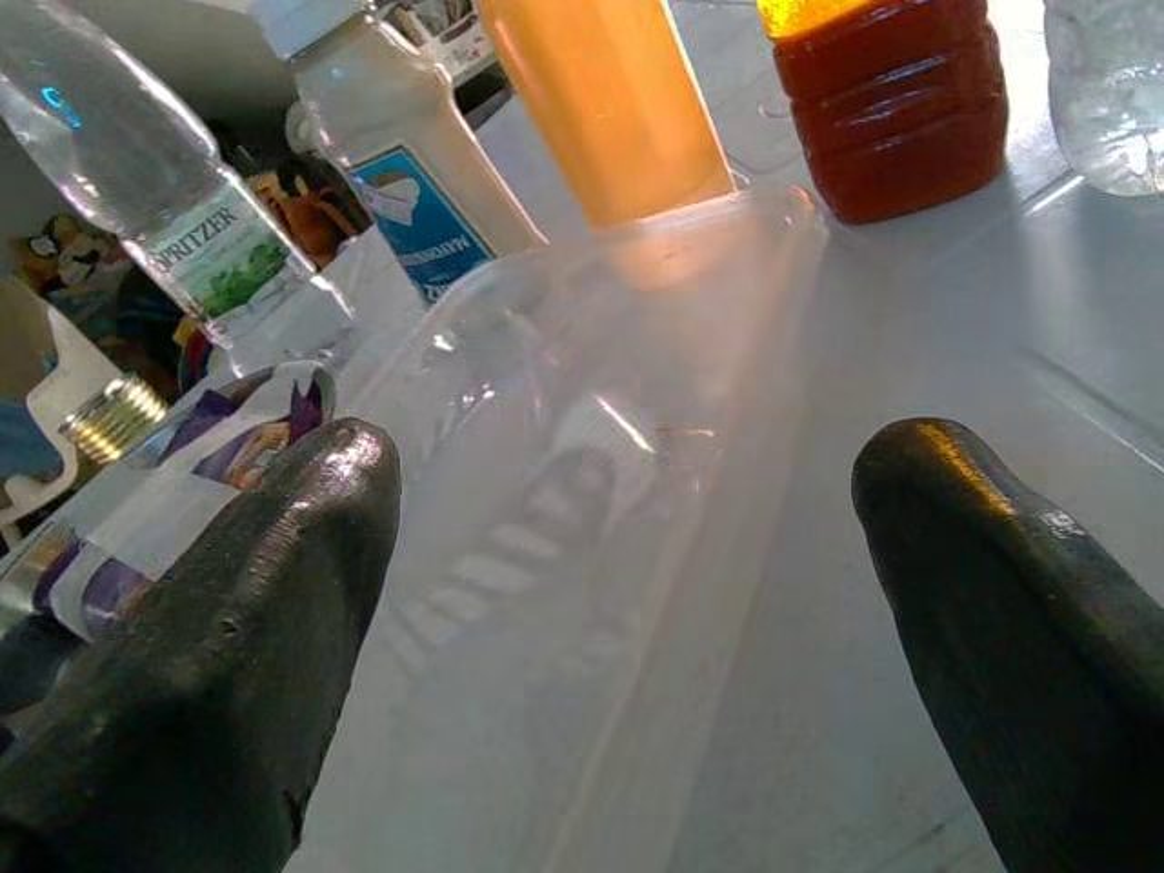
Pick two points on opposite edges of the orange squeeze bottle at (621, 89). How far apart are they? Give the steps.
True size ≈ 5.2 cm
Edge pixels: (534, 123), (690, 63)
Size in pixels = sqrt((690 - 534)^2 + (123 - 63)^2) = 167 px
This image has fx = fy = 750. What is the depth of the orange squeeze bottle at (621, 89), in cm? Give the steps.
Depth = focal length * true size / size in pixels = 750 * 5.2 / 167 = 23.4 cm
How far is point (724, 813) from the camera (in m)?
0.111
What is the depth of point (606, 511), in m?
0.172
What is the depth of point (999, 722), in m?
0.072
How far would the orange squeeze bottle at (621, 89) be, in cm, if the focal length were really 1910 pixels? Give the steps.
Depth = focal length * true size / size in pixels = 1910 * 5.2 / 167 = 59.5 cm
